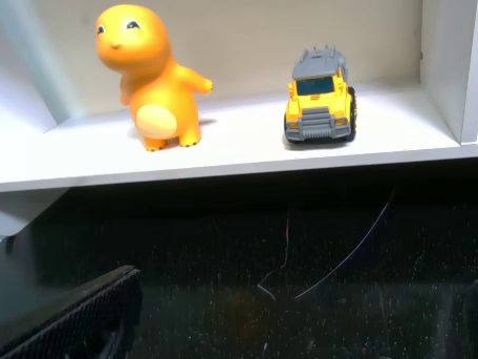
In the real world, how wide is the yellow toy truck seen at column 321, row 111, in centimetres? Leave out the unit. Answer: 5.8
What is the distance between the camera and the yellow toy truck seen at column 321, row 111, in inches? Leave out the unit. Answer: 11.1
